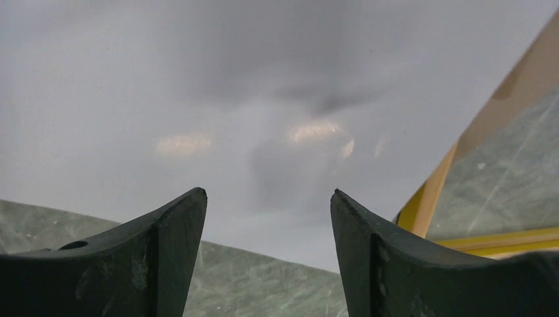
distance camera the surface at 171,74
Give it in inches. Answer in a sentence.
Relative to the camera, the surface at 171,74 sits at a depth of 6.8 in.
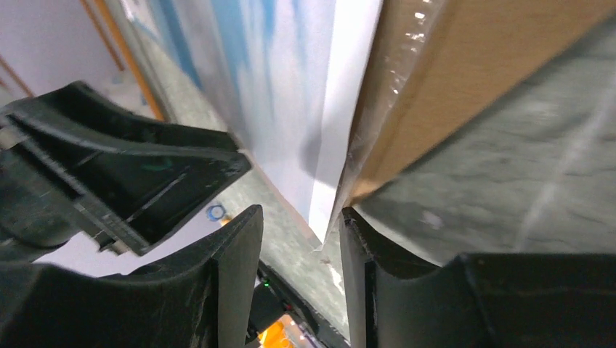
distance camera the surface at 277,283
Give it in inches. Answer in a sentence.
Relative to the camera, the surface at 277,283 sits at a depth of 19.0 in.
